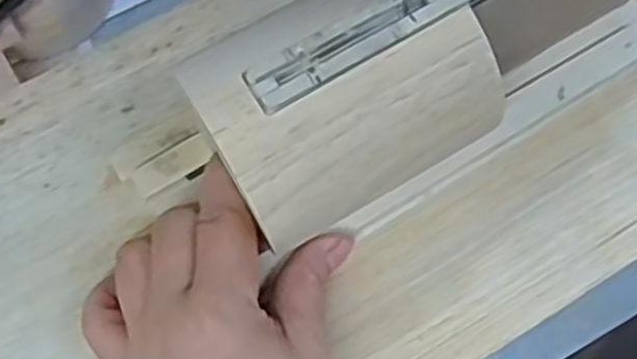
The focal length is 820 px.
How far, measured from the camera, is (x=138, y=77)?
1.244 ft

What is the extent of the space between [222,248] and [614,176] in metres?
0.172

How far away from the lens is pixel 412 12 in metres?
0.277

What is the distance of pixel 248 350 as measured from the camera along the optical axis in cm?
27.0

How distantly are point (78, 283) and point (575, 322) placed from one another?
21.1 centimetres

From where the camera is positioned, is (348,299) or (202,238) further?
(348,299)

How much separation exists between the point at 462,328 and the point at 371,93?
0.110m

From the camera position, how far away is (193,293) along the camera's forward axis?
0.279m

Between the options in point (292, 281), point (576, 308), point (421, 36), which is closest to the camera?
point (421, 36)

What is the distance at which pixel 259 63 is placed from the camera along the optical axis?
275 mm

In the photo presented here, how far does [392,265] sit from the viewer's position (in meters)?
0.337

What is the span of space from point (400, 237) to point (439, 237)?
0.016m

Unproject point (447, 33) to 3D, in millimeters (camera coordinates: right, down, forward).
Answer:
(44, -50, 278)

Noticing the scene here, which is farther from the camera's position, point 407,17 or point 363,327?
point 363,327

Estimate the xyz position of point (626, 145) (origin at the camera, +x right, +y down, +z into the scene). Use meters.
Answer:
(0.134, -0.014, 0.350)

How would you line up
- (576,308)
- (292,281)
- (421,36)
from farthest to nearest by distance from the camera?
(576,308)
(292,281)
(421,36)

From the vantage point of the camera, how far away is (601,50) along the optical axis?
0.350m

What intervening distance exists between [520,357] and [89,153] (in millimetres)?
208

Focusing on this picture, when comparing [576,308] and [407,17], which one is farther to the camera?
[576,308]

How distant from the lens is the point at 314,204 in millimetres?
280

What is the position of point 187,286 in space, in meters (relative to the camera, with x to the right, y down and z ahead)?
(-0.044, 0.036, 0.282)

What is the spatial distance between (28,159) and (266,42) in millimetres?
145

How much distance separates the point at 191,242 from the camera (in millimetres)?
291
